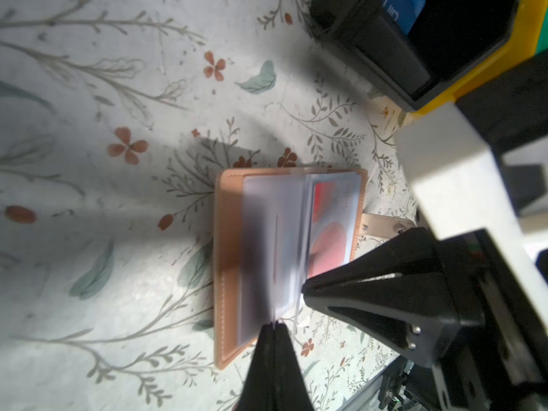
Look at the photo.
1. How far off is the surface at (39, 96) from the card holder at pixel (224, 249)? Give it in centimeters. Just the number.
8.9
2. Going by depth from the camera, is the surface at (436, 138) the nearer one relative to the card holder at pixel (224, 249)? Reply YES or NO.
YES
3. Please identify which of the surface at (94, 21) and the surface at (380, 307) is nearest the camera.
surface at (94, 21)
4. Find the depth of the surface at (39, 96). Give it in centimeters. Just the number.
7.8
5. What's the distance to the surface at (442, 389) from the camera position? Give it in centimeters. Just the number.
11.4
6. Measure the straight-line distance from the surface at (107, 115) to the surface at (442, 389). Give it in centimeters. Just the number.
19.1
7. what depth is the surface at (107, 115) at
Give it in centimeters. Just the number.
9.0
8. What's the distance to the surface at (107, 232) from the camera position? Give it in centimeters. Just the number.
9.8
